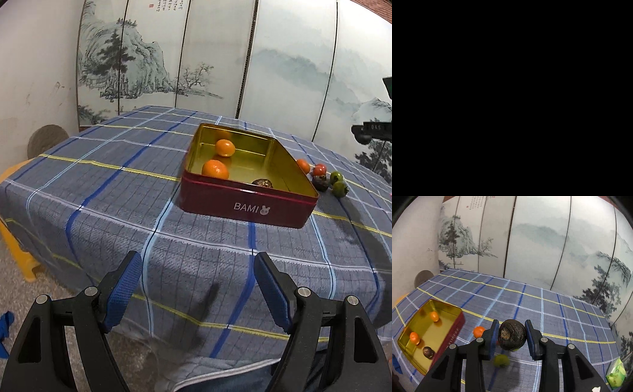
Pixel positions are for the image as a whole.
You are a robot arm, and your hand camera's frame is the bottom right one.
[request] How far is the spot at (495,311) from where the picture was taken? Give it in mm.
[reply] Its depth is about 344 mm.
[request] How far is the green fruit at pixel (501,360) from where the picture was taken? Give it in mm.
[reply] Its depth is about 174 mm.
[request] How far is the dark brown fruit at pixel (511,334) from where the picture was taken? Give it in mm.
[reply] Its depth is about 100 mm.
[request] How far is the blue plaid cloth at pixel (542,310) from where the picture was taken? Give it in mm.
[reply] Its depth is about 385 mm.
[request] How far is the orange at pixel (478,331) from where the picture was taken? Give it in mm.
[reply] Its depth is about 232 mm.
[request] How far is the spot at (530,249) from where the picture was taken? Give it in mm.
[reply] Its depth is about 729 mm.
